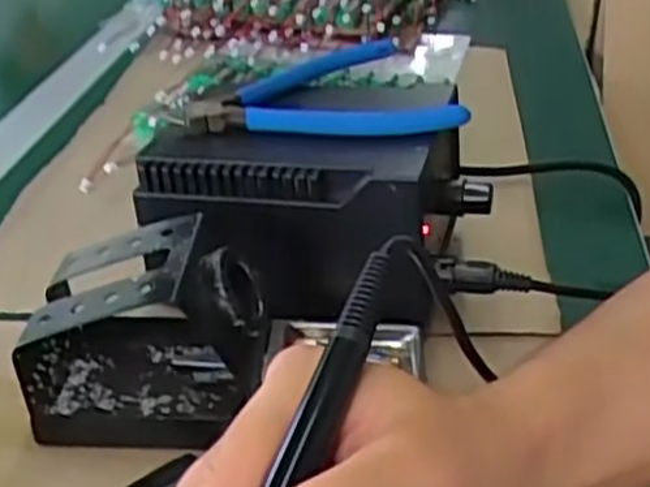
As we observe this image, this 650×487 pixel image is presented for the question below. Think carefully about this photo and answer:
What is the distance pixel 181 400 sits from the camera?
1.266ft

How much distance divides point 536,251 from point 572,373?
0.23 metres

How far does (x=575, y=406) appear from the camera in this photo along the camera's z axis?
29.2 centimetres

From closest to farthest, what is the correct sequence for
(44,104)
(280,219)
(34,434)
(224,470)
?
(224,470), (34,434), (280,219), (44,104)

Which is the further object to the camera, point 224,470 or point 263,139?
point 263,139

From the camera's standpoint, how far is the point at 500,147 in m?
0.95

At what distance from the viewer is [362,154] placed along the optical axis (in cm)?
40.9

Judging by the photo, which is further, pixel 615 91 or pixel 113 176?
pixel 615 91

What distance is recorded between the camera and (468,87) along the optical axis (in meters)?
0.81

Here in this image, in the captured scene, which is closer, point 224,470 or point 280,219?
point 224,470

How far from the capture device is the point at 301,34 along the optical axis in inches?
30.17

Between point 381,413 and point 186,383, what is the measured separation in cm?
16.0

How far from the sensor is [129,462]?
1.188 feet

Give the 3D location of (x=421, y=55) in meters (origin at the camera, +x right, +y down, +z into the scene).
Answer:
(0.083, -0.163, 0.766)

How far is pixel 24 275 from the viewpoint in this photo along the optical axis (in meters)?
0.52

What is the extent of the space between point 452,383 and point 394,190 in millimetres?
113

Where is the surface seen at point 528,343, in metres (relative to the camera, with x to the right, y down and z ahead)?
(0.096, 0.047, 0.420)

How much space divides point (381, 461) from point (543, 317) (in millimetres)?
205

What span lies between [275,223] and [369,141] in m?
0.06

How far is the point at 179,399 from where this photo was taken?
1.270 feet

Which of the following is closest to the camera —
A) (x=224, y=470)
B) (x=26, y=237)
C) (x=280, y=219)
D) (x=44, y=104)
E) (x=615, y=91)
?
(x=224, y=470)

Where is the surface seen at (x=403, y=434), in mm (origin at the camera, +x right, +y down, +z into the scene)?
(22, 53, 247)
